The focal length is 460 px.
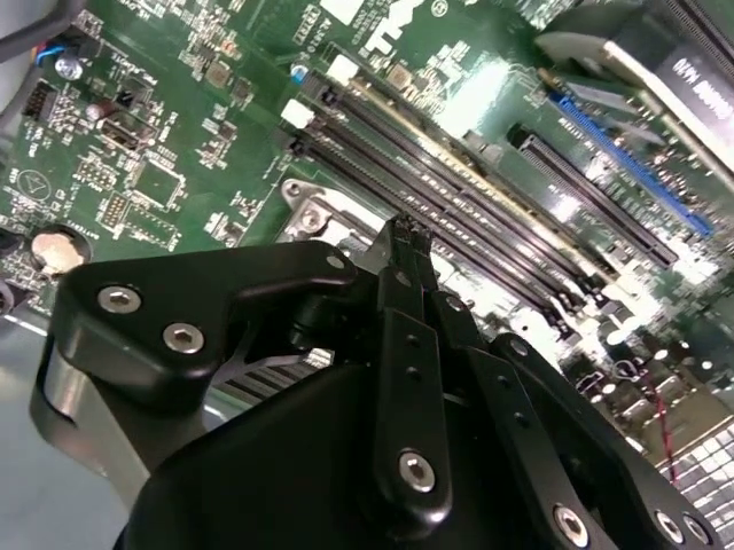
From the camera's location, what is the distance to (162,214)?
7.29 inches

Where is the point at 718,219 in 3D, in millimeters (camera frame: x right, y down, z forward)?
(117, -17, 149)

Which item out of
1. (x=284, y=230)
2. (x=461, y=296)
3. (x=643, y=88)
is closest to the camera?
(x=643, y=88)

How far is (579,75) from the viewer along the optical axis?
5.25 inches

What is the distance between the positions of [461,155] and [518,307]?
8.0 cm

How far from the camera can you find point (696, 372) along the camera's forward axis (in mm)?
217

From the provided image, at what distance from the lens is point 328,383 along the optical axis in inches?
3.32

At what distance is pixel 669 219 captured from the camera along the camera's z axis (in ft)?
0.627

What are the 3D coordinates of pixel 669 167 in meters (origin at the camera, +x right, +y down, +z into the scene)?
(0.092, -0.031, 0.135)

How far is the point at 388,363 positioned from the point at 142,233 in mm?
147

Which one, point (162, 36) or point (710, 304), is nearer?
point (162, 36)

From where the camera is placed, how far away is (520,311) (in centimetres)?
21.2

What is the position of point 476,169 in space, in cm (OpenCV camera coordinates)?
(4.3, -4.0, 17.7)

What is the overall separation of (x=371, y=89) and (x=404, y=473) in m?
0.115

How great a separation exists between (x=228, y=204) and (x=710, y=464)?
0.237 metres

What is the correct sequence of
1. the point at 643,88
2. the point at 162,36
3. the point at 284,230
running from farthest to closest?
the point at 284,230 → the point at 162,36 → the point at 643,88

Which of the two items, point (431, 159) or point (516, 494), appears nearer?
point (516, 494)

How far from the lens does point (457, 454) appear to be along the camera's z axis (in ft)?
0.259

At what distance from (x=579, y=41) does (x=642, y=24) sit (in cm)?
1.5

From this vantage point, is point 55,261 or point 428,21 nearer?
point 428,21

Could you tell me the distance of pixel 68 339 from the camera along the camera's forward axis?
0.070 m

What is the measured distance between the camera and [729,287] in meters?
0.209

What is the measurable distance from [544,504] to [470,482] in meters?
0.012
